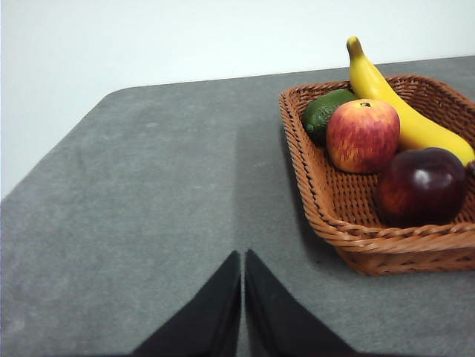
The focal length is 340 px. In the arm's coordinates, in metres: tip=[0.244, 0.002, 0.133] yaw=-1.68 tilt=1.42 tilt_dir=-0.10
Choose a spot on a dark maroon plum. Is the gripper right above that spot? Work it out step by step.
Dark maroon plum: pixel (421, 186)
Spot straight below the gripper: below the image
Error right in the image: about 0.122 m
Error up in the image: about 0.113 m
Image right, in the arm's axes = (cos(yaw), sin(yaw)) = (cos(-1.68), sin(-1.68)) = (-0.109, -0.994)
Image up, in the arm's axes = (-sin(yaw), cos(yaw)) = (0.994, -0.109)
Move = error right * image right + error up * image up = 0.122 * (-0.109, -0.994) + 0.113 * (0.994, -0.109) = (0.099, -0.134) m
New position = tip + move = (0.244, 0.002) + (0.099, -0.134) = (0.343, -0.132) m
Length of the move = sqrt(0.099^2 + (-0.134)^2) = 0.167 m
Lined up (within 0.02 m)? 0.167 >= 0.02, so no
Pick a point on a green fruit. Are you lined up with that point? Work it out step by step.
Green fruit: pixel (325, 111)
Spot straight below the gripper: below the image
Error right in the image: about 0.087 m
Error up in the image: about 0.267 m
Image right, in the arm's axes = (cos(yaw), sin(yaw)) = (cos(-1.68), sin(-1.68)) = (-0.109, -0.994)
Image up, in the arm's axes = (-sin(yaw), cos(yaw)) = (0.994, -0.109)
Move = error right * image right + error up * image up = 0.087 * (-0.109, -0.994) + 0.267 * (0.994, -0.109) = (0.256, -0.116) m
New position = tip + move = (0.244, 0.002) + (0.256, -0.116) = (0.500, -0.114) m
Length of the move = sqrt(0.256^2 + (-0.116)^2) = 0.281 m
Lined up (within 0.02 m)? 0.281 >= 0.02, so no
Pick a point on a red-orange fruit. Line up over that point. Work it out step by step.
Red-orange fruit: pixel (361, 135)
Spot straight below the gripper: below the image
Error right in the image: about 0.106 m
Error up in the image: about 0.198 m
Image right, in the arm's axes = (cos(yaw), sin(yaw)) = (cos(-1.68), sin(-1.68)) = (-0.109, -0.994)
Image up, in the arm's axes = (-sin(yaw), cos(yaw)) = (0.994, -0.109)
Move = error right * image right + error up * image up = 0.106 * (-0.109, -0.994) + 0.198 * (0.994, -0.109) = (0.185, -0.127) m
New position = tip + move = (0.244, 0.002) + (0.185, -0.127) = (0.429, -0.125) m
Length of the move = sqrt(0.185^2 + (-0.127)^2) = 0.224 m
Lined up before the move (within 0.02 m)? 0.224 >= 0.02, so no
